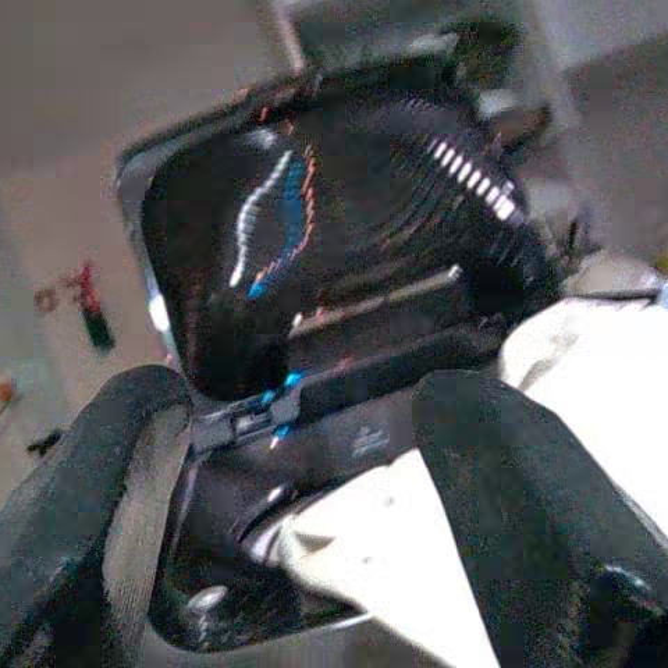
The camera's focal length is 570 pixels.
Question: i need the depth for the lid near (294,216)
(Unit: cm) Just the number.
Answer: 60.8

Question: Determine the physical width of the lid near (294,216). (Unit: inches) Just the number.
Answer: 16.1

